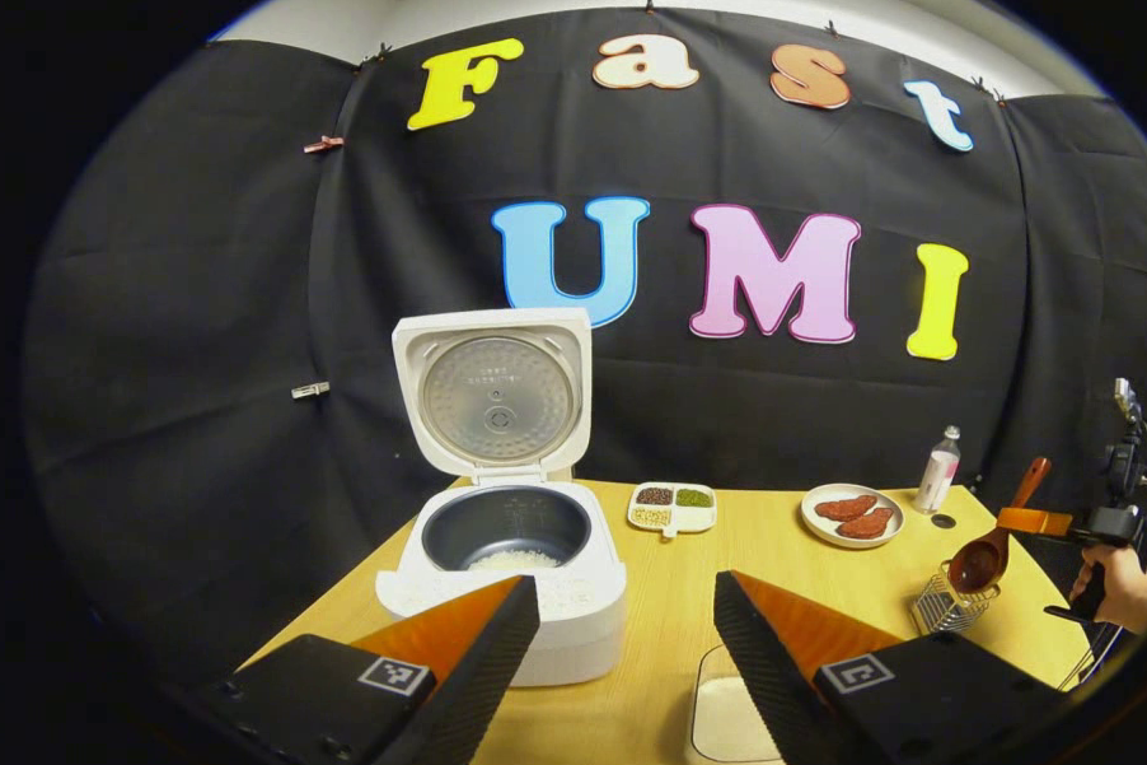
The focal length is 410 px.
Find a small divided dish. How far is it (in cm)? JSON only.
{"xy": [669, 505], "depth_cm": 70.9}
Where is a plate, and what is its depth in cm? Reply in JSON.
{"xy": [838, 490], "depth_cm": 70.1}
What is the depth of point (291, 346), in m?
0.722
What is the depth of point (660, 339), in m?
0.796
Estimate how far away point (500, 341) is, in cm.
44.7
